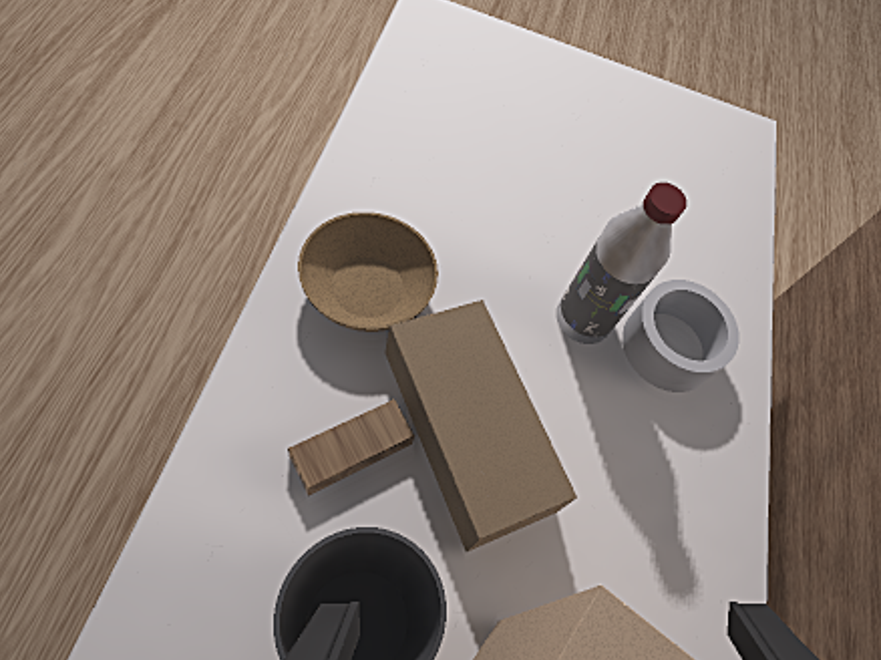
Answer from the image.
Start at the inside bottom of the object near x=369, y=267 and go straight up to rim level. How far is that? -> 3cm
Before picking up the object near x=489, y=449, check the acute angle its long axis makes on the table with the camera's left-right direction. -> 68 deg
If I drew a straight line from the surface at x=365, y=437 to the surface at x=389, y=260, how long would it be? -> 18cm
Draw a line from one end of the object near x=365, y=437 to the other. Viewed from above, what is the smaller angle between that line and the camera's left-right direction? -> 29 deg
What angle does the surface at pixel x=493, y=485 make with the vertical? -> 90 deg
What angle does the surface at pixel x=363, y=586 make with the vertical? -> 90 deg
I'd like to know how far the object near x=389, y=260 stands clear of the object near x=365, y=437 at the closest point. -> 6cm
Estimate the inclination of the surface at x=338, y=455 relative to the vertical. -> 90 deg
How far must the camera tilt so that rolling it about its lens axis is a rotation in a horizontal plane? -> 29 deg
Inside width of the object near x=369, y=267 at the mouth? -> 12cm
